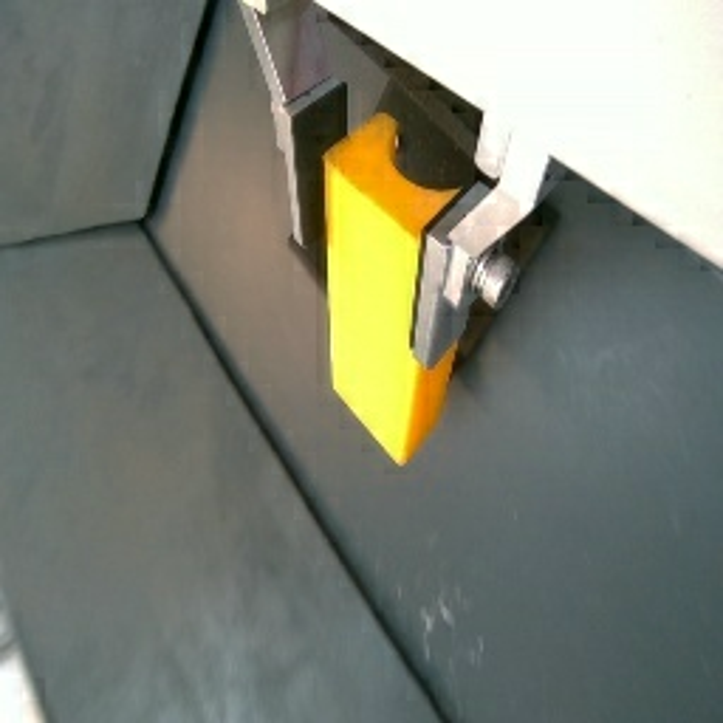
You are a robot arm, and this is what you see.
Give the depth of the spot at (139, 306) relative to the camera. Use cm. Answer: The spot at (139, 306) sits about 39.6 cm away.
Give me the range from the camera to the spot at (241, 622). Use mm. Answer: Close to 310 mm.
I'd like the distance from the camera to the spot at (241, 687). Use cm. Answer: Estimated at 29.7 cm.
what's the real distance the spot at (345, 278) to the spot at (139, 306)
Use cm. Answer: Somewhere around 30.9 cm.
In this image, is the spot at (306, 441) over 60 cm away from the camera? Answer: no
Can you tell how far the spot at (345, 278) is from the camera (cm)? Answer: Depth: 15.3 cm.
